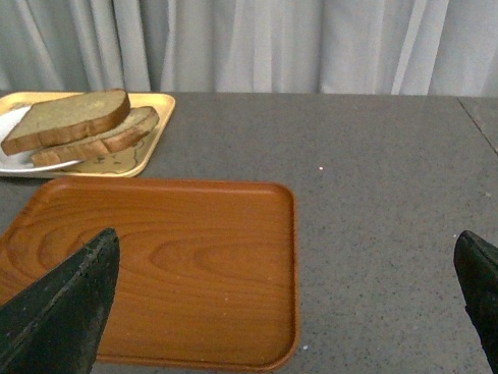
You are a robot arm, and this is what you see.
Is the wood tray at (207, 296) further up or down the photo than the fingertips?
In the photo, the wood tray at (207, 296) appears further down.

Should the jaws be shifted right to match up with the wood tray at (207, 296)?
No

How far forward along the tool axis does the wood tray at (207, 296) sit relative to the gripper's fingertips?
Close to 177 mm.

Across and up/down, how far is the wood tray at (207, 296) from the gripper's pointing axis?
You'd move 51 mm left and 229 mm down.

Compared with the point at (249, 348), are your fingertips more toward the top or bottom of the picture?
The fingertips are nearer the top of the picture than the point at (249, 348).

